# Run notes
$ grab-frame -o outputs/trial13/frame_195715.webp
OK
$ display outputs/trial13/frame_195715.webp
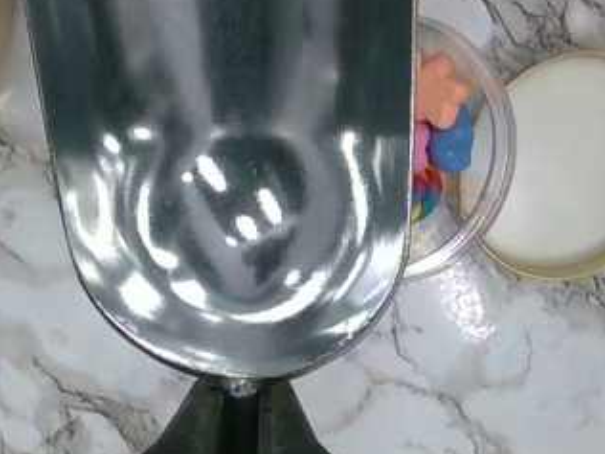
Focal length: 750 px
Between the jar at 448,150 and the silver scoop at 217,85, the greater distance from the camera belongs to the jar.
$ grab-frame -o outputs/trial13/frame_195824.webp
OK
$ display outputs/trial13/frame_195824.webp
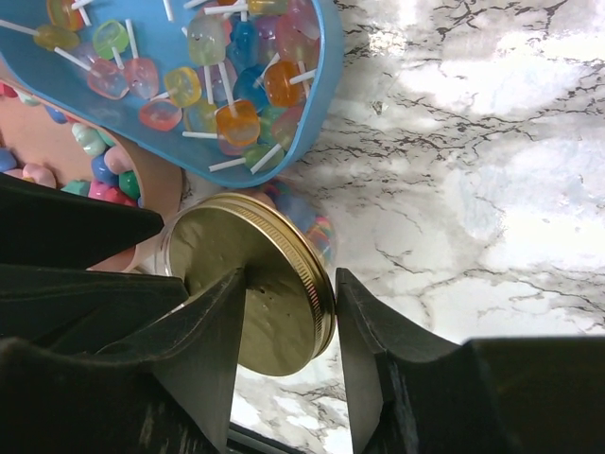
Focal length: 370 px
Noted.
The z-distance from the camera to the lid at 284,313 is 6 inches.
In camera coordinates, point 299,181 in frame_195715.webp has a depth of 5 inches.
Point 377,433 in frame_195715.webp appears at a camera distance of 12 inches.
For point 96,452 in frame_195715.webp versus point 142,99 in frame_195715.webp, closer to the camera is point 142,99 in frame_195715.webp.
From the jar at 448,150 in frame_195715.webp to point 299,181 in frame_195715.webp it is 6 inches.
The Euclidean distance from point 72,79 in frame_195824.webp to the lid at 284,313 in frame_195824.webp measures 8 inches.
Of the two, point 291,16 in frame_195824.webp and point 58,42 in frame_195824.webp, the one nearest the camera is point 291,16 in frame_195824.webp.
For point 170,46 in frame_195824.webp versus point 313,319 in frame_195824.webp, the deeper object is point 170,46 in frame_195824.webp.
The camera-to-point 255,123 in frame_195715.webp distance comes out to 5 inches.
